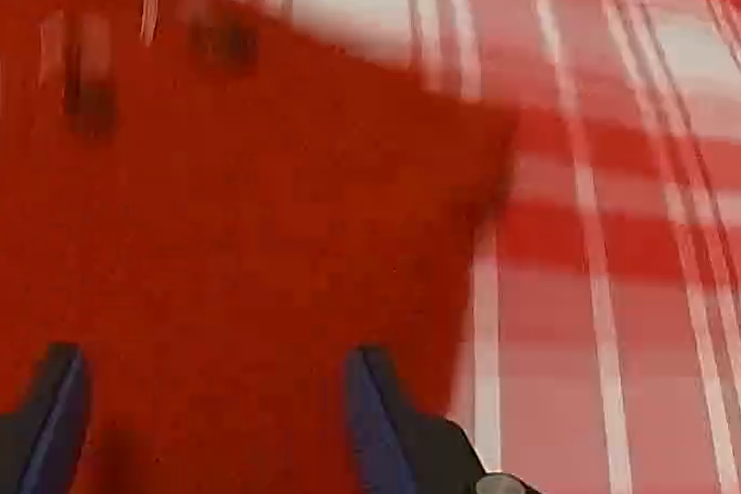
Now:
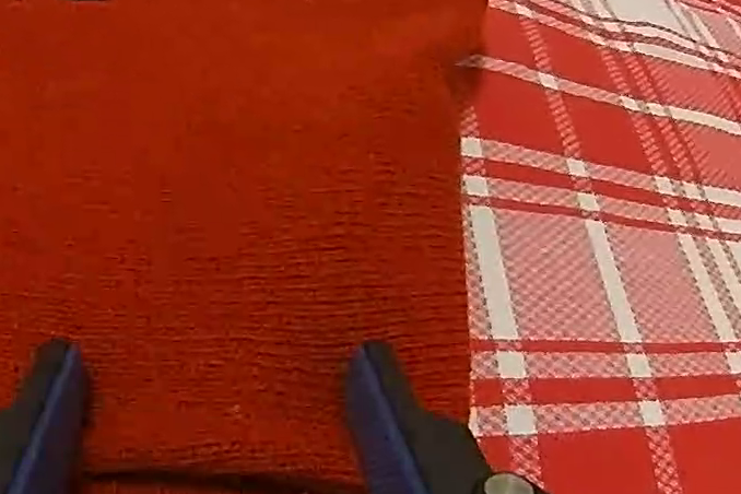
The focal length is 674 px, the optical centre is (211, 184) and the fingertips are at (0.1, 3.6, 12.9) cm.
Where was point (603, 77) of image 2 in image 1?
[648, 163]
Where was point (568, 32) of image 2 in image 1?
[614, 117]
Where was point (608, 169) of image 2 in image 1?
[634, 291]
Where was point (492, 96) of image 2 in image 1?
[517, 227]
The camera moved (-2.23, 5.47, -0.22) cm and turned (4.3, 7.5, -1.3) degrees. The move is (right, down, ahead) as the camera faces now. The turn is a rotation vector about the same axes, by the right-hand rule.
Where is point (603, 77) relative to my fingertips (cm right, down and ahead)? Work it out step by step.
Match in image 1: (648, 163)
Lens distortion: too large to triangulate
Estimated depth ≈ 22.7 cm
Right of the camera ≈ 15.2 cm
Down from the camera ≈ -4.2 cm
From the fingertips = (right, down, depth) - fingertips = (15.2, -4.2, 22.7) - (0.1, 3.6, 12.9) = (15.1, -7.8, 9.8) cm
If I closed now, would that point be between the fingertips? no
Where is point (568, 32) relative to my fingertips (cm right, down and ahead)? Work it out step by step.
Match in image 1: (614, 117)
Lens distortion: too large to triangulate
Estimated depth ≈ 24.4 cm
Right of the camera ≈ 14.7 cm
Down from the camera ≈ -6.3 cm
From the fingertips = (right, down, depth) - fingertips = (14.7, -6.3, 24.4) - (0.1, 3.6, 12.9) = (14.6, -9.9, 11.5) cm
If I closed now, would that point be between the fingertips? no
